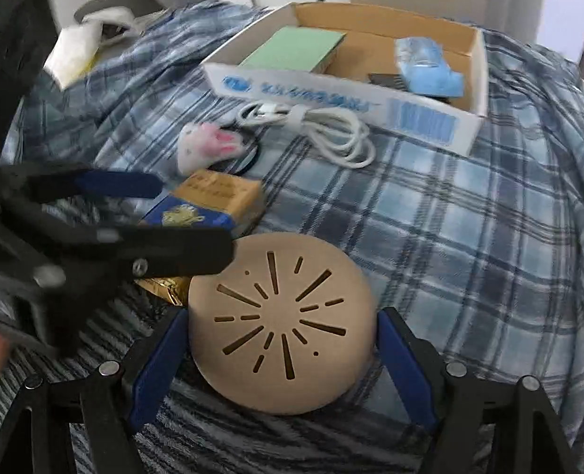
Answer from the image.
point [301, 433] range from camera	0.12 m.
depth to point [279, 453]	0.12 m.
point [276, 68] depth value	0.20 m.
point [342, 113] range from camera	0.18 m.
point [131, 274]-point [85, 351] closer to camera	Point [131, 274].
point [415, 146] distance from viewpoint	0.19 m.
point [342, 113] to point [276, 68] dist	0.07 m.
